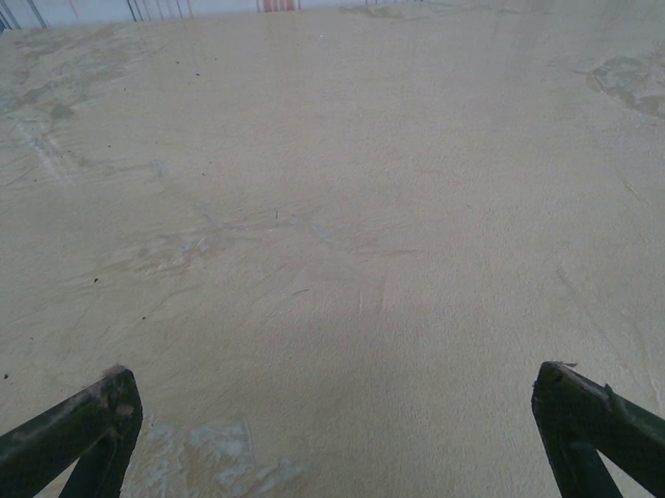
Can you tell how far the surface at <624, 266> is from the camera? (in m) Round it. Digits only.

0.18

Is the surface at <345, 419> nearer the camera than the surface at <553, 430> is?

No

Range to the surface at <365, 183>? (in m) Round it. Digits only.

0.22

Tell me: the surface at <420, 326> or the surface at <605, 434>, which is nearer the camera?

surface at <605, 434>

Estimate the real-world distance between the surface at <345, 419> and the surface at <553, 430>. (in m) Round it. Digits only.

0.08

the surface at <65, 429> further than 0.033 m from cam

Yes

Estimate how far the surface at <365, 183> lies from the surface at <624, 266> in the physical scene. (in m) Round it. Digits only.

0.13

Distance, the surface at <605, 434> to the surface at <65, 429>? (in m) Round it. Digits only.

0.09

